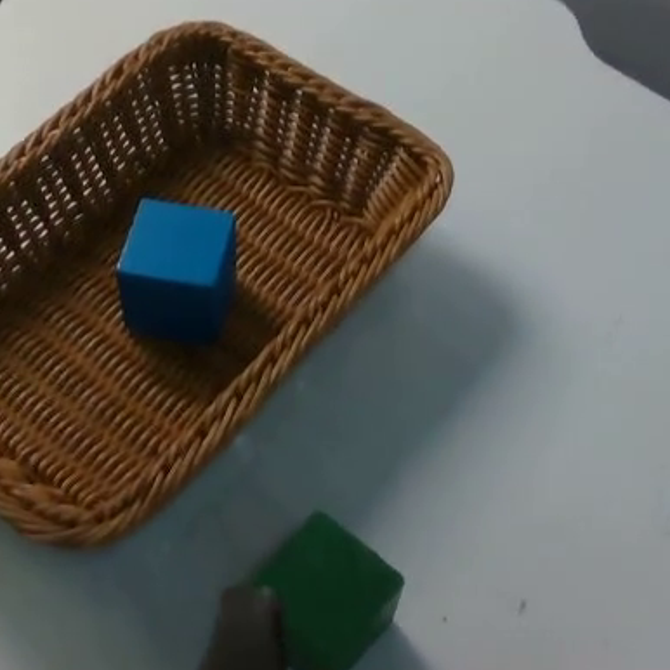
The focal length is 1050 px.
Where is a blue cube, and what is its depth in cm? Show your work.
Pixel: (174, 268)
Edge pixels: (165, 338), (188, 205)
Size in pixels = √((188 − 165)² + (338 − 205)²) = 135 px
Physical size ≈ 7.1 cm
Distance = focal length × physical size ÷ size in pixels = 1050 × 7.1 ÷ 135 = 55.2 cm
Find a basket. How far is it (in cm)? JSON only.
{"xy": [85, 514], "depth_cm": 44.6}
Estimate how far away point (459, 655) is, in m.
0.48
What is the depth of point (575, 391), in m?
0.56
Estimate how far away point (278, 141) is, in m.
0.63
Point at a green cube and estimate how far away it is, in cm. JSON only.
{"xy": [330, 596], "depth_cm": 44.6}
